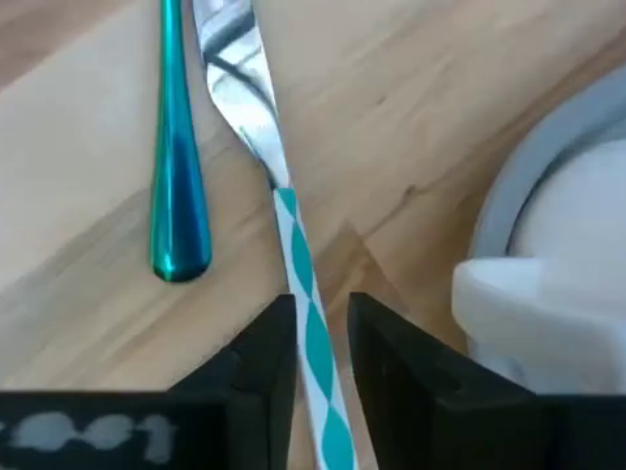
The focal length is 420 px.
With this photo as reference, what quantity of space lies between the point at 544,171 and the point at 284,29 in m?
0.093

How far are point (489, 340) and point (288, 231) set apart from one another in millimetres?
65

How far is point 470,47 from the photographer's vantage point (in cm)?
14.3

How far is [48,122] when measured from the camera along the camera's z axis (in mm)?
115

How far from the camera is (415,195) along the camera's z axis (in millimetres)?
145

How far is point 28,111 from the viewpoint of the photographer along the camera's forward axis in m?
0.114

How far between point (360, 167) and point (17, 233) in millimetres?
106

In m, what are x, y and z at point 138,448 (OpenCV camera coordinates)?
(-0.015, 0.018, 0.035)

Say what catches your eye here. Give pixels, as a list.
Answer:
- teal-and-white striped handle (305, 325)

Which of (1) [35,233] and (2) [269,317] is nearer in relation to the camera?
(2) [269,317]

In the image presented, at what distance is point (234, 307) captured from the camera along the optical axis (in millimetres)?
135

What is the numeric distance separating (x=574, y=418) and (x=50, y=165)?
0.430 ft

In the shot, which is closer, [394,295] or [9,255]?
[9,255]

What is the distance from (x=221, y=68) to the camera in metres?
0.124

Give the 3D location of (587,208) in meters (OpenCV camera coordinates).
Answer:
(0.080, -0.008, 0.128)

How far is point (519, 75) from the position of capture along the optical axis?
0.149 metres

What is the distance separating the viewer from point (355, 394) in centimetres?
14.9

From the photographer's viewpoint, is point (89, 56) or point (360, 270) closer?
point (89, 56)
